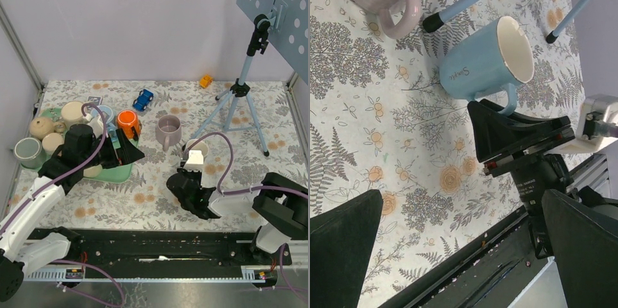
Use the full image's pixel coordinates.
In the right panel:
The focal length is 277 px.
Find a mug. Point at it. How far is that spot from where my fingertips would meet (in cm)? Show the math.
Where the fingertips would meet: pixel (463, 191), depth ≈ 14.9 cm
Mug: pixel (483, 64), depth ≈ 32.1 cm
Ahead = object depth - fingertip depth = 32.1 - 14.9 = 17.2 cm
Right of the fingertips ≈ 2.0 cm
Down from the fingertips ≈ -12.7 cm
Straight-line distance = √(ahead² + right² + down²) = √(17.2² + 2.0² + (-12.7)²) = 21.5 cm
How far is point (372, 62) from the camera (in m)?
0.327
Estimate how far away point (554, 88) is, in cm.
61.2
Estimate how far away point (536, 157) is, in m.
0.280
